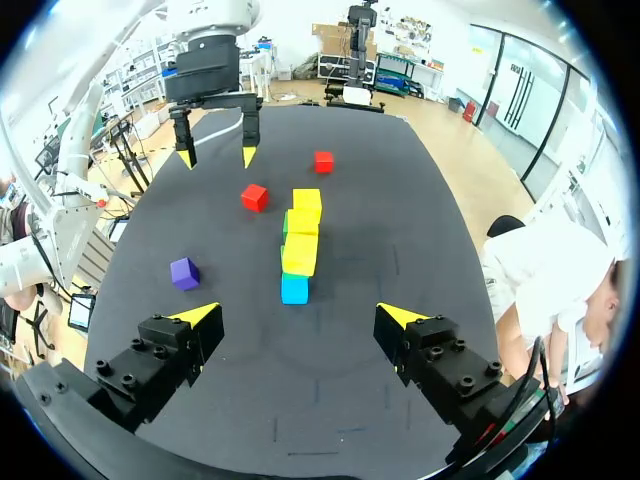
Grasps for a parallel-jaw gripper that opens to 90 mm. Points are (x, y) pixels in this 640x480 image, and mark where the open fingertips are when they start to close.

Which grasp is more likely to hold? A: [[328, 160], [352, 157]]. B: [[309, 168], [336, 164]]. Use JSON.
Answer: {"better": "B", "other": "finger_hits_object"}

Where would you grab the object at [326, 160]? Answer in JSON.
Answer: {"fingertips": [[309, 165], [336, 166]]}

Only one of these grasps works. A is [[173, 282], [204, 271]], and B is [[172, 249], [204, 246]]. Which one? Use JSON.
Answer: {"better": "A", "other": "misses"}

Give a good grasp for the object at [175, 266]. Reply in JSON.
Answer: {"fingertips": [[169, 283], [209, 273]]}

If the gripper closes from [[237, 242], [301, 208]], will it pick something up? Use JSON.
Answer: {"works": false, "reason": "finger_hits_object"}

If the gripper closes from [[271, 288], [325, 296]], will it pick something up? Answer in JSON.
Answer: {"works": false, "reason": "misses"}

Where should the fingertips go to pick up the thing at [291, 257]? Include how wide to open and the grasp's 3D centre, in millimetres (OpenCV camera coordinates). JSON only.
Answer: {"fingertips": [[278, 238], [326, 241]], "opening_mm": 53, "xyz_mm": [-4, 8, 237]}

